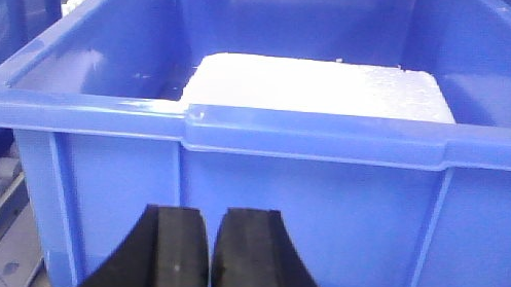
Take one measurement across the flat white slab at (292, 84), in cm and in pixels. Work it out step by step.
Physical size ≈ 24.0 cm
Endpoints: (191, 78), (443, 95)
Size in pixels = √((443 - 191)² + (95 - 78)²) = 253 px
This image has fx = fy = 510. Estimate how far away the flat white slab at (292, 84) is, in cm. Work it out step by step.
Distance from the camera = focal length × physical size / size in pixels = 510 × 24.0 / 253 = 48.4 cm
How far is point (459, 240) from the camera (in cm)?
27.3
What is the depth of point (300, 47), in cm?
68.6
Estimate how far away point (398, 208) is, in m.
0.268
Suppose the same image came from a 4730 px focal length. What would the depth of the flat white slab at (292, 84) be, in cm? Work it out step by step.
Distance from the camera = focal length × physical size / size in pixels = 4730 × 24.0 / 253 = 448.7 cm
